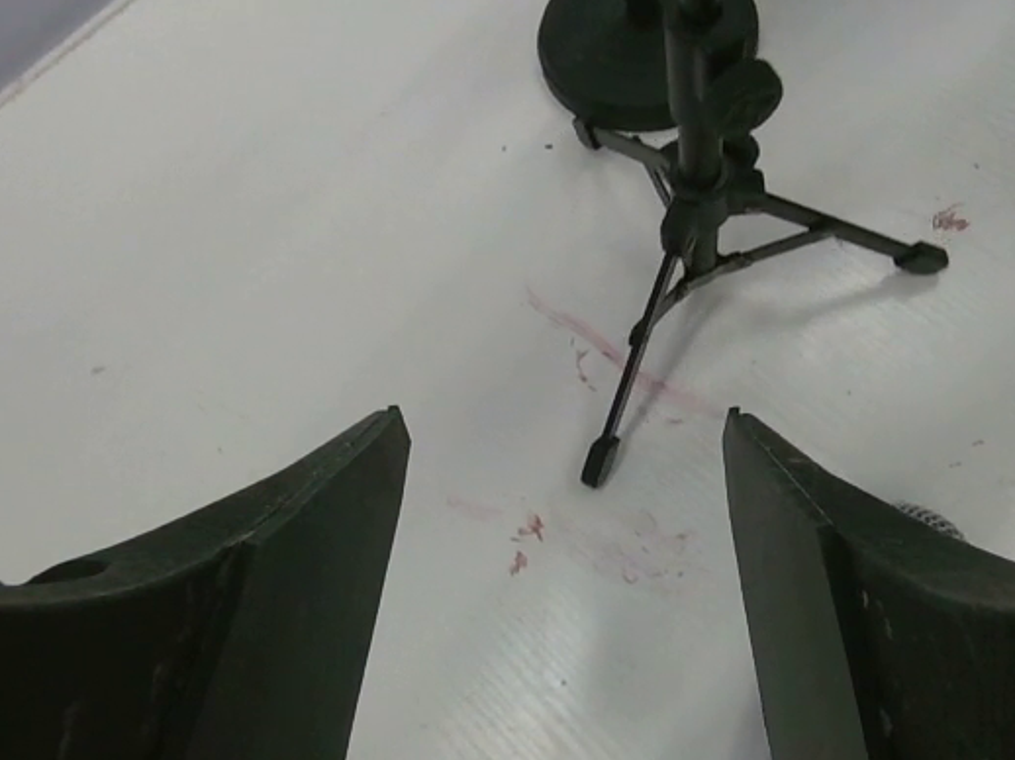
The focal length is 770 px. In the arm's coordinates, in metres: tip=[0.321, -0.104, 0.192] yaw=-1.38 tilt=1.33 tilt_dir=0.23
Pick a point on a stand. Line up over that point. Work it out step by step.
Stand: pixel (706, 177)
Spot straight below the gripper: (650, 574)
Gap right in the image: about 0.032 m
Gap up in the image: about 0.111 m
Image right, in the arm's axes = (cos(yaw), sin(yaw)) = (cos(-1.38), sin(-1.38)) = (0.190, -0.982)
Image up, in the arm's axes = (-sin(yaw), cos(yaw)) = (0.982, 0.190)
Move = gap right * image right + gap up * image up = 0.032 * (0.190, -0.982) + 0.111 * (0.982, 0.190) = (0.115, -0.010) m
Goal = tip + move = (0.321, -0.104) + (0.115, -0.010) = (0.436, -0.114) m
Length of the move = sqrt(0.115^2 + (-0.010)^2) = 0.115 m
Already lined up (within 0.02 m)? 0.115 >= 0.02, so no
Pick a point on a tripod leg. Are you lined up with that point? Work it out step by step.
Tripod leg: pixel (598, 465)
Spot straight below the gripper: (650, 574)
Gap right in the image: about -0.019 m
Gap up in the image: about 0.042 m
Image right, in the arm's axes = (cos(yaw), sin(yaw)) = (cos(-1.38), sin(-1.38)) = (0.190, -0.982)
Image up, in the arm's axes = (-sin(yaw), cos(yaw)) = (0.982, 0.190)
Move = gap right * image right + gap up * image up = -0.019 * (0.190, -0.982) + 0.042 * (0.982, 0.190) = (0.038, 0.027) m
Goal = tip + move = (0.321, -0.104) + (0.038, 0.027) = (0.359, -0.077) m
Length of the move = sqrt(0.038^2 + 0.027^2) = 0.047 m
Lined up (within 0.02 m)? 0.047 >= 0.02, so no
